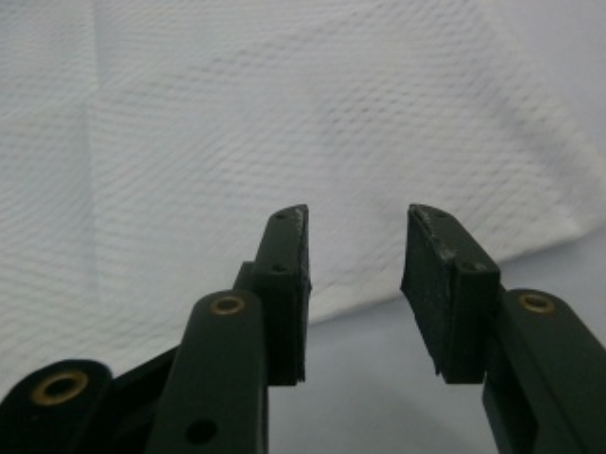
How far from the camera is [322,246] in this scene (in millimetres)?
163

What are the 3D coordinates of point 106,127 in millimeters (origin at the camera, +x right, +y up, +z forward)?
(-102, 52, 222)

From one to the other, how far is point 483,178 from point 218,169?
4.54 inches

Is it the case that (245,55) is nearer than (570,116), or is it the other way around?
(570,116)

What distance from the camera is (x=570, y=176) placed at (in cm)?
15.1

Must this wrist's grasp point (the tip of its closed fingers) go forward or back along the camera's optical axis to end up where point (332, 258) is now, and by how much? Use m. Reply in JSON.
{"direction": "forward", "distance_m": 0.049}

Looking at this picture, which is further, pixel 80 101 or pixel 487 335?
pixel 80 101

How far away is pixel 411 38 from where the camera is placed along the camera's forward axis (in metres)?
0.20

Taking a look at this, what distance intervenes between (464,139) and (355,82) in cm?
6.0

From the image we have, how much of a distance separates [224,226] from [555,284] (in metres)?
0.13

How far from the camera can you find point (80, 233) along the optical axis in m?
0.20

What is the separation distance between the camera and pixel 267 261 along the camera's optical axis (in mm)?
81

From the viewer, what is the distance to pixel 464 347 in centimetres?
7.0

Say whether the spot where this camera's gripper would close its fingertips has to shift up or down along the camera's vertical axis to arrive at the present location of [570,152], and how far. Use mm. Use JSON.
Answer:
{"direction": "up", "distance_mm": 36}

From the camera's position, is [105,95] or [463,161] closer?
[463,161]

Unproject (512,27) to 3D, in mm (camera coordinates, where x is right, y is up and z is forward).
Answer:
(100, 96, 188)

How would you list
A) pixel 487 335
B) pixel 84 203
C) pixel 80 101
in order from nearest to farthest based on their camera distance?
pixel 487 335 < pixel 84 203 < pixel 80 101

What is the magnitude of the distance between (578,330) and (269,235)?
0.197ft

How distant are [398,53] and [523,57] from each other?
2.25 inches

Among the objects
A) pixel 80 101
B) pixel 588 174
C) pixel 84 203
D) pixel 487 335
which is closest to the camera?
pixel 487 335

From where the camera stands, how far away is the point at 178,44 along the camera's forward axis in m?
0.24

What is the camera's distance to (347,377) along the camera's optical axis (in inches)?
5.48

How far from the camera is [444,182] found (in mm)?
162

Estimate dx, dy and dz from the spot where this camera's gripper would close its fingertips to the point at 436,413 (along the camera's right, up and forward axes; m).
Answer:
(0.025, -0.052, 0.015)

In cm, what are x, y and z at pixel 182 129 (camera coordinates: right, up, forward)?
(-5.9, 4.8, 20.8)

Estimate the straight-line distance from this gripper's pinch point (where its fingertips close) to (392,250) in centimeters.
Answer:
4.7

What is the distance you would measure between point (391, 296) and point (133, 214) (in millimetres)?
121
